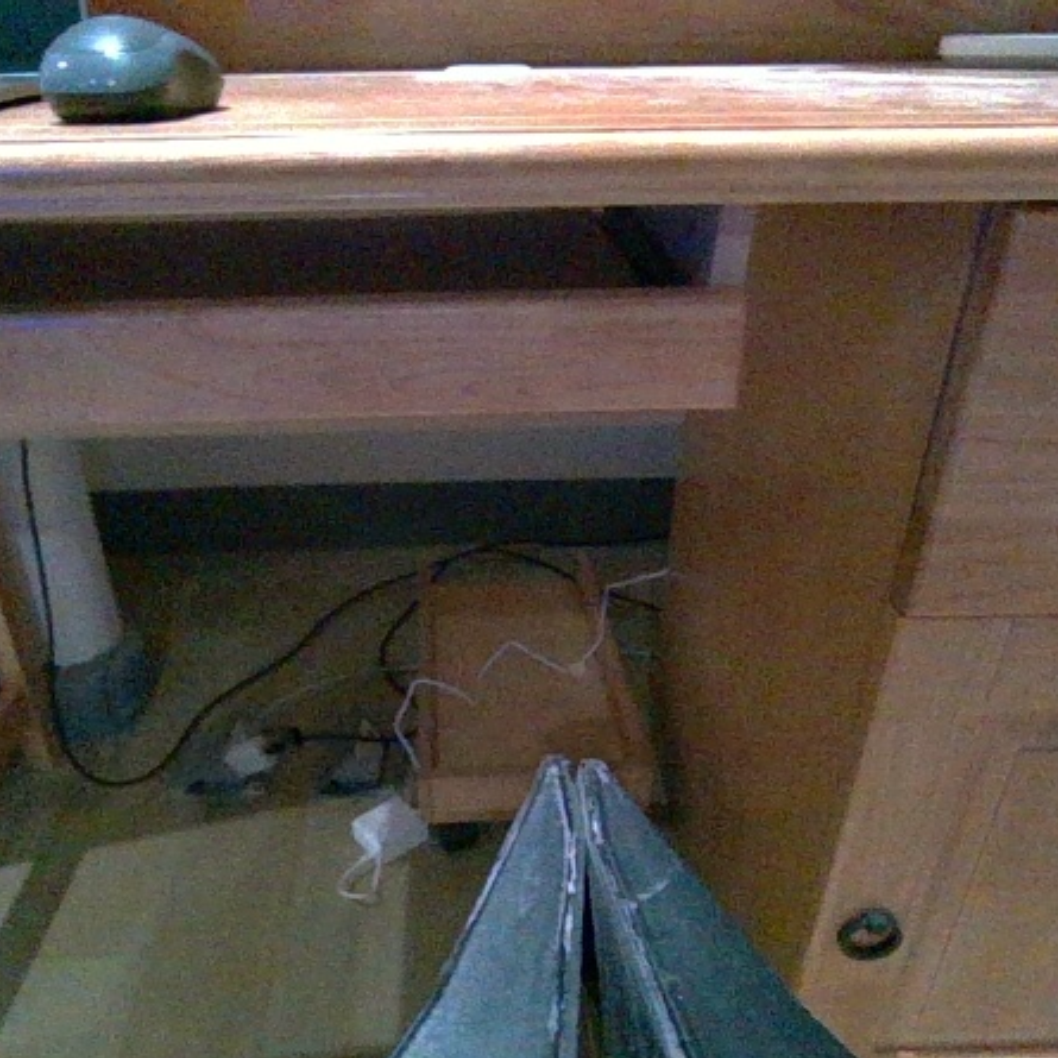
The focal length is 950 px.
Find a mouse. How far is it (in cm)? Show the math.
Position in the image: (115, 70)
Endpoints: (41, 70), (219, 70)
Apparent size = 219 - 41 = 178 px
Physical size ≈ 8.0 cm
Depth = focal length * physical size / apparent size = 950 * 8.0 / 178 = 42.7 cm
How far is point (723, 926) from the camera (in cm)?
7.6
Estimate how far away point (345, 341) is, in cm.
36.7
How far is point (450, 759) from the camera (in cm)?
104.3
